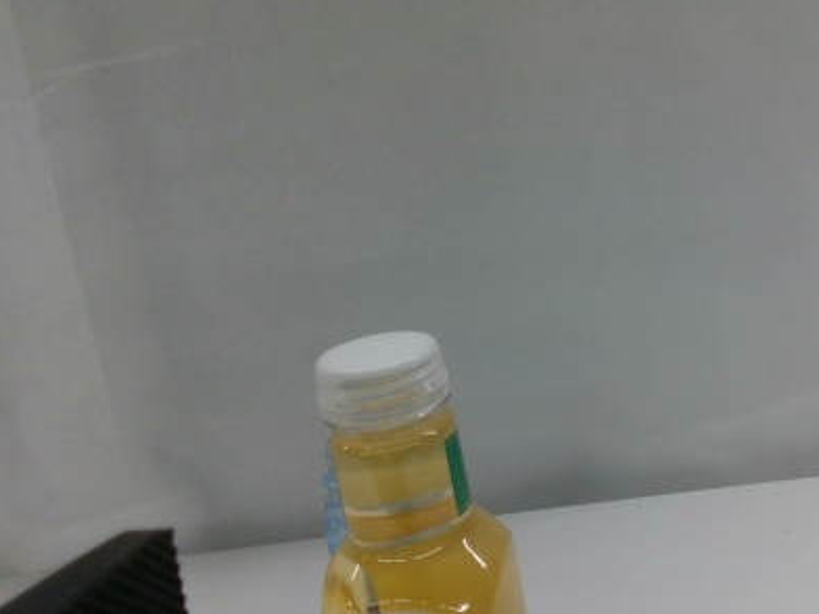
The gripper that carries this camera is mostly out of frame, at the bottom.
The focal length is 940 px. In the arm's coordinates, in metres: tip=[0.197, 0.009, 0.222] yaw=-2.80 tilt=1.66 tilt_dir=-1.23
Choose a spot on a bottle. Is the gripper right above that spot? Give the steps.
Bottle: pixel (423, 585)
Going straight down, the gripper lands: below the picture
Gap right in the picture ≈ -0.053 m
Gap up in the picture ≈ 0.152 m
Picture right, in the arm's axes = (cos(yaw), sin(yaw)) = (cos(-2.80), sin(-2.80)) = (-0.942, -0.335)
Picture up, in the arm's axes = (-sin(yaw), cos(yaw)) = (0.335, -0.942)
Move = gap right × picture right + gap up × picture up = -0.053 × (-0.942, -0.335) + 0.152 × (0.335, -0.942) = (0.101, -0.125) m
Goal = tip + move = (0.197, 0.009) + (0.101, -0.125) = (0.298, -0.116) m
Length of the move = √(0.101² + (-0.125)²) = 0.161 m
Lined up (within 0.02 m)? 0.161 ≥ 0.02, so no
